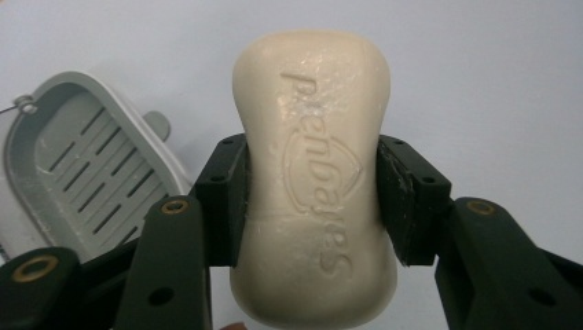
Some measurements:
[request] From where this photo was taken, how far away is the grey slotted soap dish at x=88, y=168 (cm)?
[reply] 17.2 cm
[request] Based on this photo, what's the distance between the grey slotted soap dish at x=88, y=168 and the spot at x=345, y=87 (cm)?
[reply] 16.4 cm
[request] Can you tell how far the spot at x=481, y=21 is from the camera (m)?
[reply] 0.221 m
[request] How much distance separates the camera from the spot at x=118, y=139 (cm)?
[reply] 16.8 cm
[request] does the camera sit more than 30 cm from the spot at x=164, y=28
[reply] no
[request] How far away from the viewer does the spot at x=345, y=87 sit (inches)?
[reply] 3.1 in
